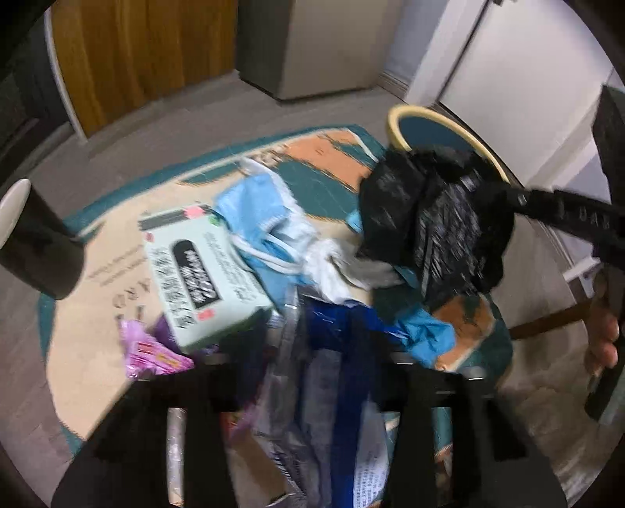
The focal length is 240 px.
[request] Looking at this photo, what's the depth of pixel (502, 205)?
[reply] The camera is 113mm from pixel (502, 205).
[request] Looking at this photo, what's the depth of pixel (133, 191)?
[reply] The camera is 218mm from pixel (133, 191).
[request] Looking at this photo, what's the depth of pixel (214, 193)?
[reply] The camera is 235mm from pixel (214, 193).
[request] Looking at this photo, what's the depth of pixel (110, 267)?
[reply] The camera is 181mm from pixel (110, 267).
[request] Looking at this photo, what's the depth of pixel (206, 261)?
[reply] The camera is 165mm from pixel (206, 261).
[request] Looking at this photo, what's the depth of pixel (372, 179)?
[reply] The camera is 153mm from pixel (372, 179).
